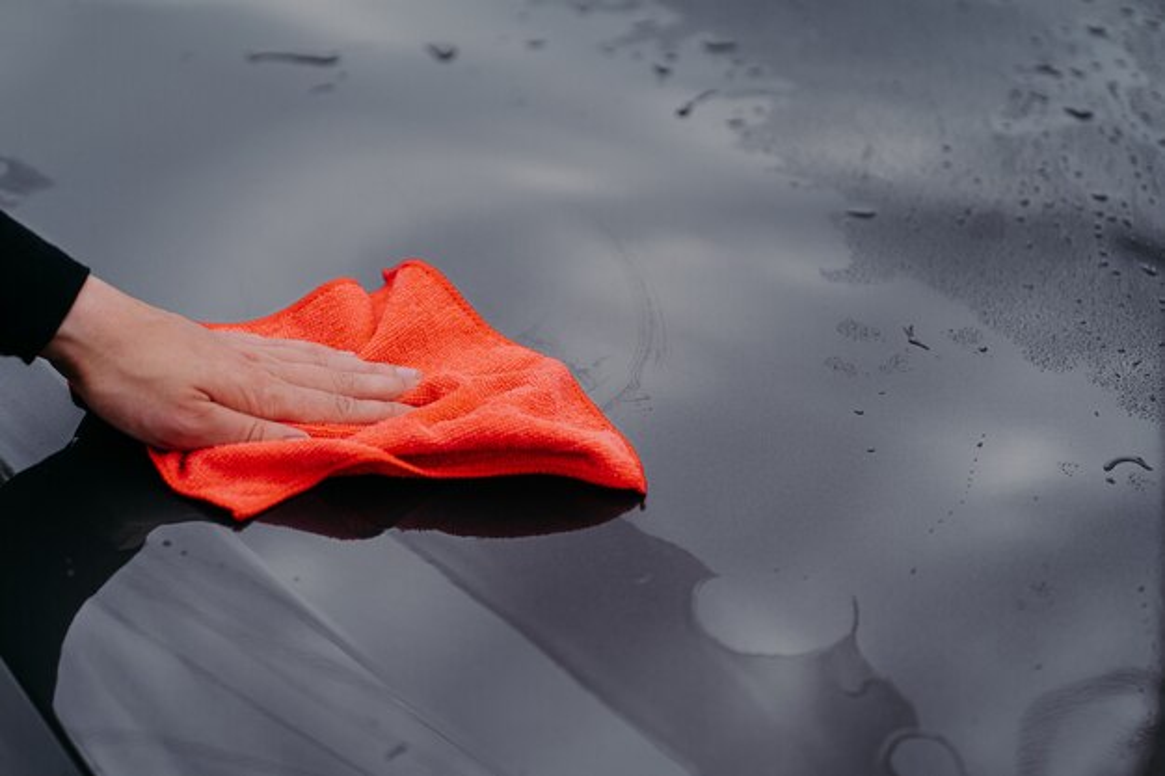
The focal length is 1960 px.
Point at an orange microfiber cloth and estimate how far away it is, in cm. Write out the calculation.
Position in the image: (449, 417)
Endpoints: (151, 451), (587, 399)
Size in the image = √((587 - 151)² + (451 - 399)²) = 439 px
True size ≈ 21.5 cm
Depth = focal length · true size / size in the image = 1960 · 21.5 / 439 = 96.0 cm
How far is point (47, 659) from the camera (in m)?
0.867
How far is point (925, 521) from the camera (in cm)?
92.3
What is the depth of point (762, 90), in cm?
116.2
